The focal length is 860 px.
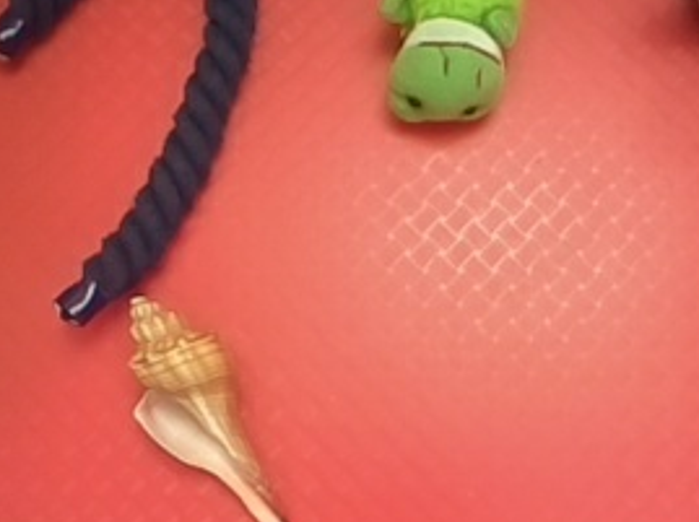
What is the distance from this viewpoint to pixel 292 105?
11.91 inches

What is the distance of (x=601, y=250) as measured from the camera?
0.284m

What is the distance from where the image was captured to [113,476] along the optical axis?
284 millimetres

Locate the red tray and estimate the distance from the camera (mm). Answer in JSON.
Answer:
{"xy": [697, 403], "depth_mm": 270}

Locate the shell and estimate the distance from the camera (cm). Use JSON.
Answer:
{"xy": [198, 414], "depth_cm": 26.4}

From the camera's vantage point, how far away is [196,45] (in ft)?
1.018

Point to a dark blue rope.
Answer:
[224, 40]

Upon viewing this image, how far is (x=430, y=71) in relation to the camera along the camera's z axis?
273mm

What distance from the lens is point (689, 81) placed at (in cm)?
29.3

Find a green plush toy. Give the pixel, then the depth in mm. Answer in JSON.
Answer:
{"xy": [456, 9], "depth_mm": 273}

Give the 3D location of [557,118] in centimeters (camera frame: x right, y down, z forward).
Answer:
(7.0, -4.9, 29.4)

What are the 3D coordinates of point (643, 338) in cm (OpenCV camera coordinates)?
(9.7, 2.5, 27.6)

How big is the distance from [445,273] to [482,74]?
0.213 ft

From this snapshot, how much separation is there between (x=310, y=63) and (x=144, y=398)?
0.414 feet

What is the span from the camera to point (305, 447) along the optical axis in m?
0.279

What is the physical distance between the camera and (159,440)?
0.883 ft

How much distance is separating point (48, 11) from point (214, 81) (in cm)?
6.6

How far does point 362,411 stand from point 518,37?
139 mm
